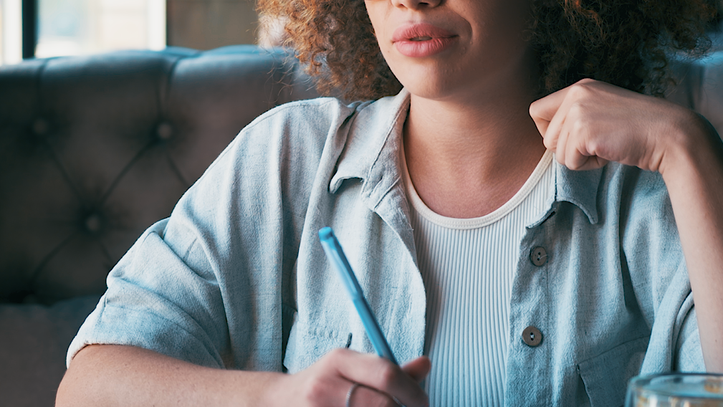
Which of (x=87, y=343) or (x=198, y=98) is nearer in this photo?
(x=87, y=343)

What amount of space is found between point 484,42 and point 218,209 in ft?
1.13

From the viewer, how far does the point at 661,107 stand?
1.09 meters

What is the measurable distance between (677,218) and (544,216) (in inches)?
5.9

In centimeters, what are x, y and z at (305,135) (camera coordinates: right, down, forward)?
(-7, -8, 130)

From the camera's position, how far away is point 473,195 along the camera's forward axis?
124 cm

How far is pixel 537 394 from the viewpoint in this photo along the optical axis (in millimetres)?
1149

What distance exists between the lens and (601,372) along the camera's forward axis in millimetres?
1156

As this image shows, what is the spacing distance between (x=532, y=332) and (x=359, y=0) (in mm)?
472

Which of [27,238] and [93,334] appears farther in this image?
[27,238]

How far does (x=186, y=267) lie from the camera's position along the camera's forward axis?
3.95ft

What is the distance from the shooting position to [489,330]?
1.17 meters

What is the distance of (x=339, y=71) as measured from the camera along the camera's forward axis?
4.71ft

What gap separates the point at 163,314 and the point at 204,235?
0.38 ft

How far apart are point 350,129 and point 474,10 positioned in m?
0.23

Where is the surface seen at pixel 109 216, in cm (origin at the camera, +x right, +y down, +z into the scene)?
(-40, 2, 173)

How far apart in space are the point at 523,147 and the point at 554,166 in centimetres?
7

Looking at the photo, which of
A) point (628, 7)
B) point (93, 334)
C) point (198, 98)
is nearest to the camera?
point (93, 334)

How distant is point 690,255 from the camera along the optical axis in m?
1.06

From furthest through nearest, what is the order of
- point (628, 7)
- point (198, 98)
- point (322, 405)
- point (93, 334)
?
point (198, 98) → point (628, 7) → point (93, 334) → point (322, 405)

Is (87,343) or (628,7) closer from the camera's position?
(87,343)

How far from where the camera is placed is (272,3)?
4.97 ft

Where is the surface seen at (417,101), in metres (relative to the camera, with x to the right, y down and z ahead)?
(0.06, -0.12, 1.28)
